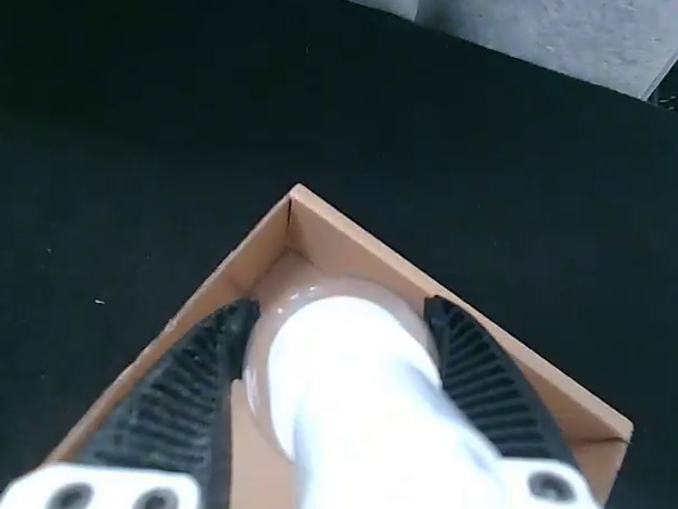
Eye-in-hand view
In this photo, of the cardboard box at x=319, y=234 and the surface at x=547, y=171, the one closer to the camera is the cardboard box at x=319, y=234.
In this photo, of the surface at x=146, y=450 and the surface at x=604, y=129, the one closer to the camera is the surface at x=146, y=450.
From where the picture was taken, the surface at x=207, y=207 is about 9.8 inches away.
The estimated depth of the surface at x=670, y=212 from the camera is 10.4 inches.
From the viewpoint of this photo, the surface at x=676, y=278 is 9.9 inches away.
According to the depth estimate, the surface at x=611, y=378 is 9.2 inches from the camera.
